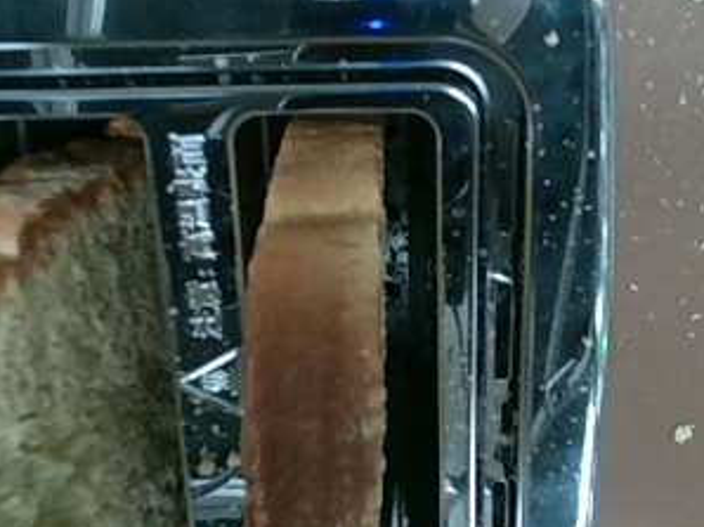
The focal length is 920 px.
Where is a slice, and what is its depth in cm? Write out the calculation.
Pixel: (313, 381)
Opposite edges: (244, 432), (383, 432)
Size in pixels = 383 - 244 = 139 px
Physical size ≈ 1.9 cm
Distance = focal length · physical size / size in pixels = 920 · 1.9 / 139 = 12.6 cm
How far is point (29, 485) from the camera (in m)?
0.162
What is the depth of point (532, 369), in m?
0.173
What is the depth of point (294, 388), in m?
0.125
